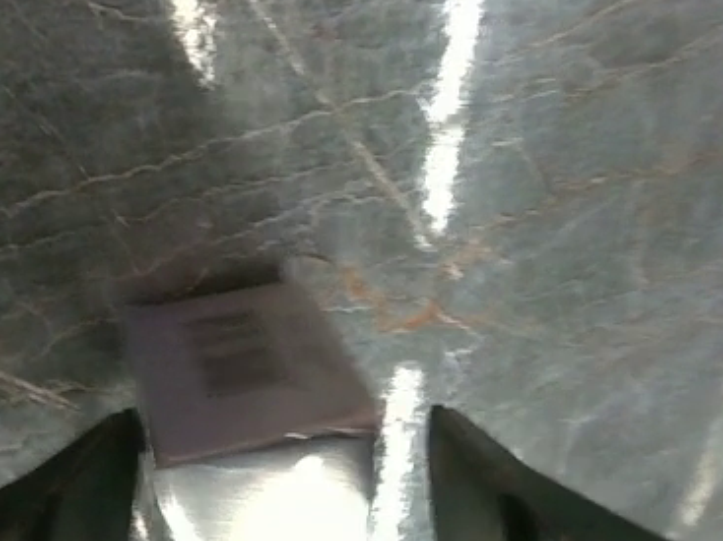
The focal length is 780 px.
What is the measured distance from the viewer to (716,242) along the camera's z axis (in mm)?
220

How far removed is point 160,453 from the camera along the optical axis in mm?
111

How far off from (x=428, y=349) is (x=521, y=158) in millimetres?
50

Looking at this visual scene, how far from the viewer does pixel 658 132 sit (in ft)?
0.614

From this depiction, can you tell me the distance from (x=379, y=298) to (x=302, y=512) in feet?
0.203

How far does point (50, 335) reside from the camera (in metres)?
0.140

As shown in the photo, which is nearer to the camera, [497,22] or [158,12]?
[158,12]

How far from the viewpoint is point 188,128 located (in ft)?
0.437

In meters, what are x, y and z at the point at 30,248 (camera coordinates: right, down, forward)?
(-0.057, -0.004, 0.130)

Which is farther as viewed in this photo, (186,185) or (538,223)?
(538,223)

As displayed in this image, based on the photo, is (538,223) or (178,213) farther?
(538,223)

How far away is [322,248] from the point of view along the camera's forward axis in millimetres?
159

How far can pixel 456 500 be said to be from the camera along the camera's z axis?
118 mm

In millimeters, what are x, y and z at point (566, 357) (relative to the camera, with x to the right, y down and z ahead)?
(56, 24, 215)

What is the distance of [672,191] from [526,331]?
0.049m

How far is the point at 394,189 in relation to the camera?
16.0cm

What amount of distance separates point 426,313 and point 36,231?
90 millimetres

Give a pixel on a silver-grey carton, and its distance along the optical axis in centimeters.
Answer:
[241, 370], 12.7 centimeters
